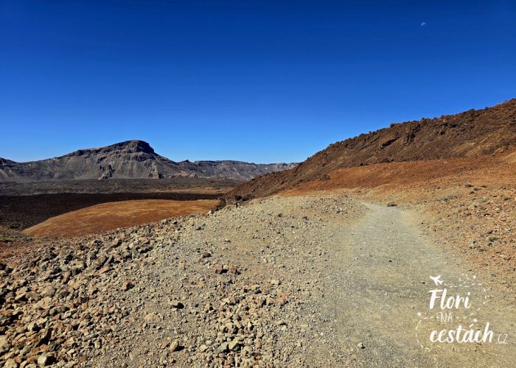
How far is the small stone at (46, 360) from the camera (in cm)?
612.1
